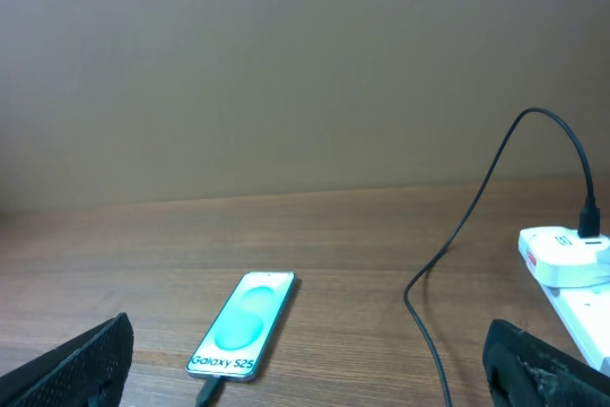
Operator: How far do the arm's fingertips sit from the phone?
Robot: 275mm.
